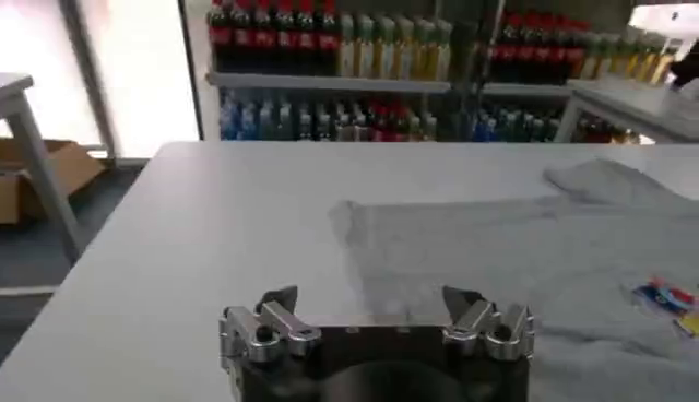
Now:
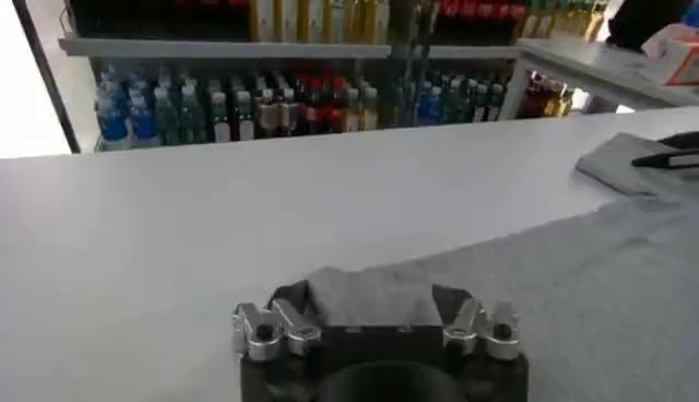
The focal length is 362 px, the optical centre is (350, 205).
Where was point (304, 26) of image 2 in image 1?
[378, 66]
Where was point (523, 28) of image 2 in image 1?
[581, 70]
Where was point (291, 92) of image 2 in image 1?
[363, 117]
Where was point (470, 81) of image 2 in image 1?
[526, 115]
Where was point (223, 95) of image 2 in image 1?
[309, 117]
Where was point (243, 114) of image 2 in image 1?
[323, 132]
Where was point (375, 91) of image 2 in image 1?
[434, 120]
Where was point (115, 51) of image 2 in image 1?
[239, 83]
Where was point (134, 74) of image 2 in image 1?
[248, 98]
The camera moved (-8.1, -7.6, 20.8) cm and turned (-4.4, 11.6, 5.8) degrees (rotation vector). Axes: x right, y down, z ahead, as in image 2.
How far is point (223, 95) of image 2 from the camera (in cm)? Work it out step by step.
Same point in image 1: (309, 117)
Lens distortion: small
Without the rotation = (309, 117) rotated by (4.4, -11.6, -5.8) degrees = (219, 91)
Shift in x = 219 - 223 = -4 px, too small to triangulate
Estimated depth ≈ 106.1 cm
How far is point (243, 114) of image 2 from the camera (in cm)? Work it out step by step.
Same point in image 1: (323, 132)
Lens distortion: small
Without the rotation = (323, 132) rotated by (4.4, -11.6, -5.8) degrees = (237, 106)
Shift in y = 106 - 114 = -8 px, too small to triangulate
Estimated depth ≈ 110.9 cm
